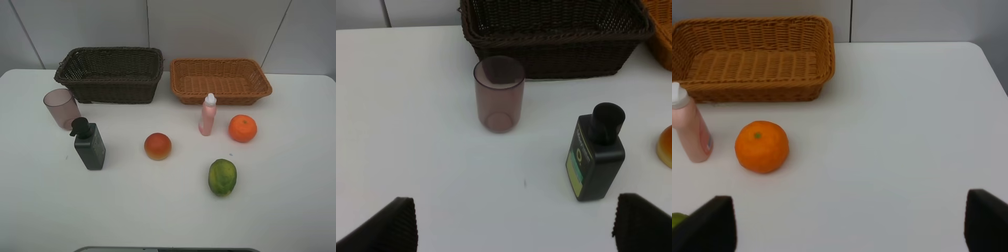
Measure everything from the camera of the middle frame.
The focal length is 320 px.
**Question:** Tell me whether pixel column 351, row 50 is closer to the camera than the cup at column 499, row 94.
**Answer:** no

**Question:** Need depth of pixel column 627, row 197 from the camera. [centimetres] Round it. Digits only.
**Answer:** 11

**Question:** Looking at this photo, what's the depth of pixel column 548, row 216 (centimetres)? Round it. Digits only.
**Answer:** 39

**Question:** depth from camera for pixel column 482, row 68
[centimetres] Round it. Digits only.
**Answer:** 42

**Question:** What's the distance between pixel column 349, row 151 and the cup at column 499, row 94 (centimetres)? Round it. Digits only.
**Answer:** 22

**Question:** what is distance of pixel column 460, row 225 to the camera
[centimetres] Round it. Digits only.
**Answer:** 38

